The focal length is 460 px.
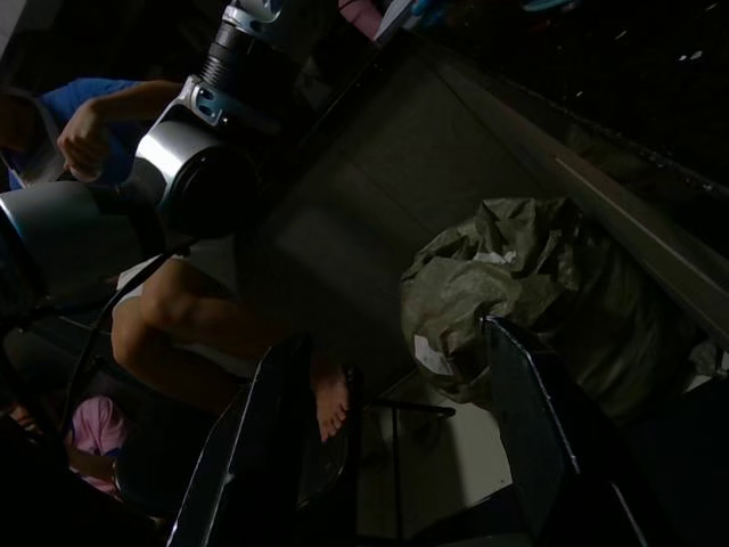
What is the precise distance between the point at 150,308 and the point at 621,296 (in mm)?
970

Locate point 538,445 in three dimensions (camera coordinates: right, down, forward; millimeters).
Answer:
(29, 30, 76)

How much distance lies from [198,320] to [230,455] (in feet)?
3.300

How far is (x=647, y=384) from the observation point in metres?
0.863

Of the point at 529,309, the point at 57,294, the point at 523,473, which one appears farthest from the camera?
the point at 529,309

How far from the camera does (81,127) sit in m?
0.862

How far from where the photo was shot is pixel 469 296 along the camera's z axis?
0.921m

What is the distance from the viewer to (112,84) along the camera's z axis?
1.148 meters

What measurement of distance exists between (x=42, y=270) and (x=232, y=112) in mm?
138

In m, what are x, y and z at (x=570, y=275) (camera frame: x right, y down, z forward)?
(0.390, 0.024, 0.869)

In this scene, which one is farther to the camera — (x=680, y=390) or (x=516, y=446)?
(x=680, y=390)

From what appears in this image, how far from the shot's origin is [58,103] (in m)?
1.162

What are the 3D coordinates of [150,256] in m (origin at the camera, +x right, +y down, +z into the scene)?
(-0.133, -0.004, 0.287)

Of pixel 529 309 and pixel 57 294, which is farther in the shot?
pixel 529 309

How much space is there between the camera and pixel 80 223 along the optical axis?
9.95 inches

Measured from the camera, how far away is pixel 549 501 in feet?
0.229

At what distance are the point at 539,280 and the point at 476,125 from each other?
47.7 cm

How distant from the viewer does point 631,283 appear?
0.890 metres

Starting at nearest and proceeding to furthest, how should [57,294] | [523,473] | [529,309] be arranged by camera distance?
[523,473]
[57,294]
[529,309]

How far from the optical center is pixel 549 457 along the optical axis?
0.235 ft

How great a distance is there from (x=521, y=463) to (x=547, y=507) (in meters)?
0.013

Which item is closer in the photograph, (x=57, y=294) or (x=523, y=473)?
(x=523, y=473)

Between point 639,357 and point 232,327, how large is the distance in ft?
2.738
